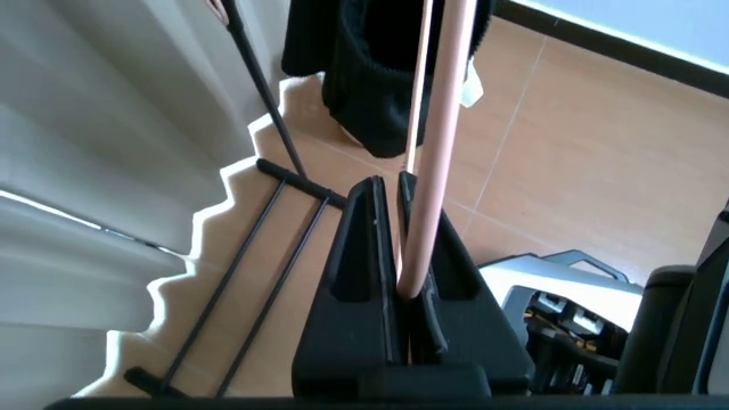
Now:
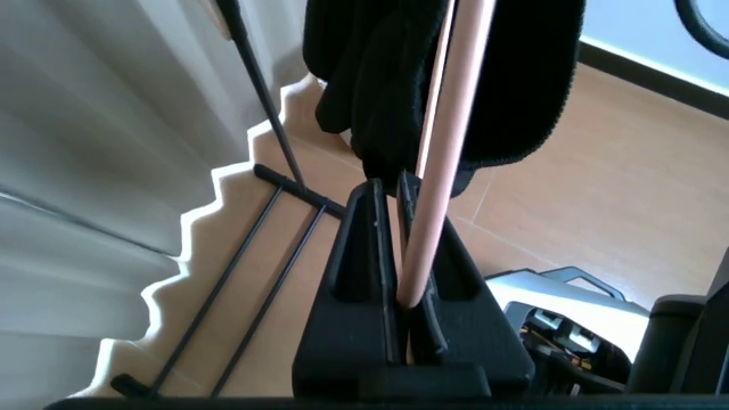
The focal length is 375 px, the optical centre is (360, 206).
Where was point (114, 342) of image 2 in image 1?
[121, 334]
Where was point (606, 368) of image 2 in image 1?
[610, 349]
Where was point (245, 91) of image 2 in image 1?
[245, 86]
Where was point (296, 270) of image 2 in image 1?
[301, 262]
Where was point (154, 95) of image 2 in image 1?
[155, 92]
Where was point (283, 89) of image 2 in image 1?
[281, 83]
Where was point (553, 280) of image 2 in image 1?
[556, 264]
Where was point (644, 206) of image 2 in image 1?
[646, 189]
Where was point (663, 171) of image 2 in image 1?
[665, 153]
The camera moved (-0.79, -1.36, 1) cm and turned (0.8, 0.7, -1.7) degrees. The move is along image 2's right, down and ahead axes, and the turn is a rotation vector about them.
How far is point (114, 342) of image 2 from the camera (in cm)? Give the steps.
Match in image 1: (121, 334)
Lens distortion: small
Corrected for the turn = (121, 334) rotated by (-0.8, -0.7, 1.7) degrees = (110, 334)
Shift in y = 334 - 342 = -8 px, too small to triangulate
Estimated depth ≈ 114.6 cm
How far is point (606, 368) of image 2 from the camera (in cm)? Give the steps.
Match in image 1: (610, 349)
Lens distortion: small
Corrected for the turn = (610, 349) rotated by (-0.8, -0.7, 1.7) degrees = (600, 361)
Shift in y = 361 - 368 = -7 px, too small to triangulate
Estimated depth ≈ 96.8 cm
